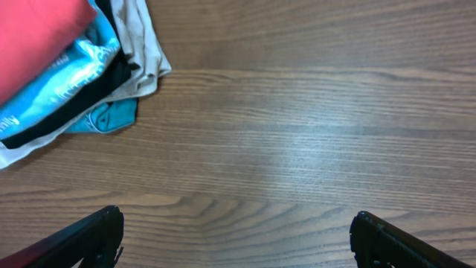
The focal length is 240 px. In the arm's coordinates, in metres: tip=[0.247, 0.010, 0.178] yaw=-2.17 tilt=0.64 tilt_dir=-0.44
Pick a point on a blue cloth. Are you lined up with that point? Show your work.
Blue cloth: pixel (79, 65)
Where the gripper would land, going straight down: (256, 192)
Gap right in the picture ≈ -0.158 m
Gap up in the picture ≈ 0.116 m
Picture right, in the arm's axes = (cos(yaw), sin(yaw)) = (cos(-2.17), sin(-2.17)) = (-0.564, -0.826)
Picture up, in the arm's axes = (-sin(yaw), cos(yaw)) = (0.826, -0.564)
Move = gap right × picture right + gap up × picture up = -0.158 × (-0.564, -0.826) + 0.116 × (0.826, -0.564) = (0.185, 0.065) m
Target = tip + move = (0.247, 0.010) + (0.185, 0.065) = (0.432, 0.075) m
Length of the move = √(0.185² + 0.065²) = 0.196 m
Lined up (within 0.02 m)? 0.196 ≥ 0.02, so no
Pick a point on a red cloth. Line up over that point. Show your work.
Red cloth: pixel (42, 23)
Where the gripper would land, going straight down: (256, 192)
Gap right in the picture ≈ -0.159 m
Gap up in the picture ≈ 0.131 m
Picture right, in the arm's axes = (cos(yaw), sin(yaw)) = (cos(-2.17), sin(-2.17)) = (-0.564, -0.826)
Picture up, in the arm's axes = (-sin(yaw), cos(yaw)) = (0.826, -0.564)
Move = gap right × picture right + gap up × picture up = -0.159 × (-0.564, -0.826) + 0.131 × (0.826, -0.564) = (0.198, 0.057) m
Target = tip + move = (0.247, 0.010) + (0.198, 0.057) = (0.445, 0.067) m
Length of the move = √(0.198² + 0.057²) = 0.206 m
Lined up before the move (within 0.02 m)? 0.206 ≥ 0.02, so no
